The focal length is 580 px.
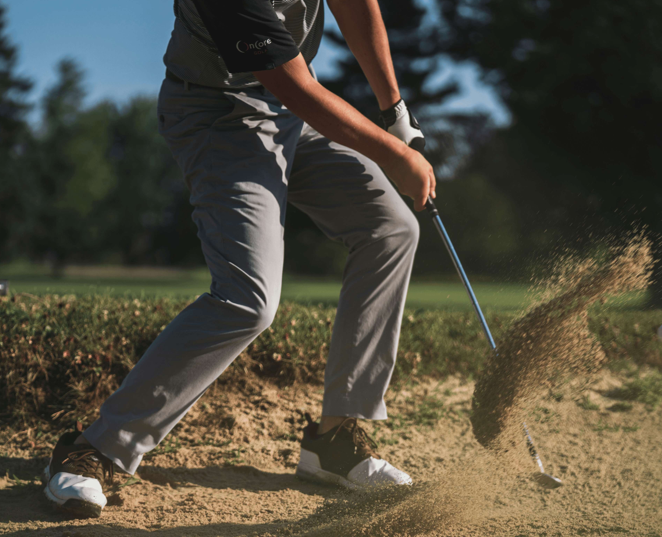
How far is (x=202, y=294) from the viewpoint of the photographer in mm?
1808

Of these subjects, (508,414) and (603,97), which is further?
(603,97)

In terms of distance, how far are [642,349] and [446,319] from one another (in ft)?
4.33

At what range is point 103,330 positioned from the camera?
301 cm

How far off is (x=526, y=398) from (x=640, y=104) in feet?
47.0

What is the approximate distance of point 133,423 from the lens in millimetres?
1788

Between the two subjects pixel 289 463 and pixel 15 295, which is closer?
pixel 289 463

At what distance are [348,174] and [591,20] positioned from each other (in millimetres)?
14901

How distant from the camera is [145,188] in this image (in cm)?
4237

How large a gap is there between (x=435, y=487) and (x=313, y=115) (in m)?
1.24

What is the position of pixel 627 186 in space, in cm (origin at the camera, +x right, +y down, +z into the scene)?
(723, -201, 1408)

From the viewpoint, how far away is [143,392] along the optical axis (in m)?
1.79

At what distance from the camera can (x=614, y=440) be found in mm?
2712

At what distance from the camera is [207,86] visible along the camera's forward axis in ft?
6.41

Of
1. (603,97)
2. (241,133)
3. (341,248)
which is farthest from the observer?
(341,248)

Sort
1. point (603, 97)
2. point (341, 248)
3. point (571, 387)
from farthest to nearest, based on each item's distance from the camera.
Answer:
point (341, 248) → point (603, 97) → point (571, 387)

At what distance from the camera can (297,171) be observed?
86.5 inches

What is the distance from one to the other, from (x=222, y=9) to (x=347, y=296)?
41.9 inches

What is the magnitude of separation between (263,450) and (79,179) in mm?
37507

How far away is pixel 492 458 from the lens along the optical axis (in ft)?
6.81

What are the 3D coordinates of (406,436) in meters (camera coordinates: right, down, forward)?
(0.35, 0.79, 2.72)

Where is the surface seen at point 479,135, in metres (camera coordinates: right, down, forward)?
(6.99, -6.25, 27.23)

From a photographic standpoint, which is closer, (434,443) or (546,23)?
(434,443)
